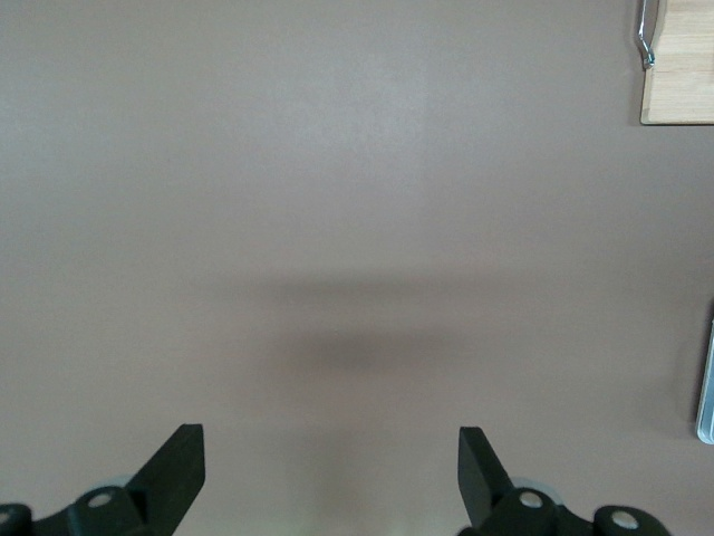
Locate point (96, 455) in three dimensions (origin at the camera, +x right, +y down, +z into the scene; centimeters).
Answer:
(-38.3, 26.4, 62.2)

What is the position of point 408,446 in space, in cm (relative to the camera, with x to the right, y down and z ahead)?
(6.7, 24.0, 59.8)

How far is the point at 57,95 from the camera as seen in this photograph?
0.526 metres

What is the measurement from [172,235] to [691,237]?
0.651 meters

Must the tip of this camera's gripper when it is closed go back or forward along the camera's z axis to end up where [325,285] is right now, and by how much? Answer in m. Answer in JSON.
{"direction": "forward", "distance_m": 0.395}

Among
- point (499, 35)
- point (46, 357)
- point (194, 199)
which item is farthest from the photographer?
point (46, 357)

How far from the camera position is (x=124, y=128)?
0.531 m

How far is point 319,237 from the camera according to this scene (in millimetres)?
548

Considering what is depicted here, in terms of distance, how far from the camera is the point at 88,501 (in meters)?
0.102

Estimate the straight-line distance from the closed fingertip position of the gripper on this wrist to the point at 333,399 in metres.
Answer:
0.440

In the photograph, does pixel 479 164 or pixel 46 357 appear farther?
pixel 46 357

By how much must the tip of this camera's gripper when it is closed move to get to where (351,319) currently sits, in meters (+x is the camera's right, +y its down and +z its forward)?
(-0.001, -0.001, 0.403)

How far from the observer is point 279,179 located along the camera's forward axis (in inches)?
21.08

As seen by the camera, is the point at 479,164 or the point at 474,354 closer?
the point at 479,164

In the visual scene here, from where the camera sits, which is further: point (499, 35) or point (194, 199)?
point (194, 199)

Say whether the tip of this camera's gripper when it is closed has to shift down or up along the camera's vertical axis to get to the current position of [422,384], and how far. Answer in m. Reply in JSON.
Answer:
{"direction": "down", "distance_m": 0.088}

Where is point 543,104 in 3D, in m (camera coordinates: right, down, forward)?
(0.216, -0.199, 0.507)

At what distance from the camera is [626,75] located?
0.497 m

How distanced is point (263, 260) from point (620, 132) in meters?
0.462

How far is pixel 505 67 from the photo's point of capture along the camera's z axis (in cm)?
50.0

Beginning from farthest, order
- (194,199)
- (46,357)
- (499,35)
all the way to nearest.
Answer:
(46,357) > (194,199) > (499,35)

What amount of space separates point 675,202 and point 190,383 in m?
0.667

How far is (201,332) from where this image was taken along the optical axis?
0.579 metres

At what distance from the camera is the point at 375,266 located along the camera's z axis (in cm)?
55.2

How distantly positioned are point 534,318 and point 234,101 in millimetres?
463

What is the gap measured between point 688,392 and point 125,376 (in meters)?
0.762

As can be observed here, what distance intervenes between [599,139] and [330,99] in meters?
0.324
